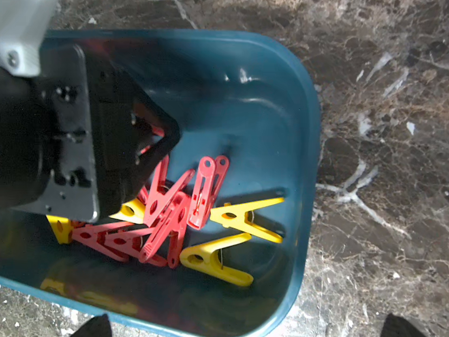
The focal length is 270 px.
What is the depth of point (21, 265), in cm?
20.2
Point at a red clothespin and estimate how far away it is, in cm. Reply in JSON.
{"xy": [212, 170], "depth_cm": 19.7}
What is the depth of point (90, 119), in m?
0.106
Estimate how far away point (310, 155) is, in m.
0.142
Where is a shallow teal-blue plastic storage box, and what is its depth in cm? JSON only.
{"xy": [228, 81], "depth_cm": 20.5}
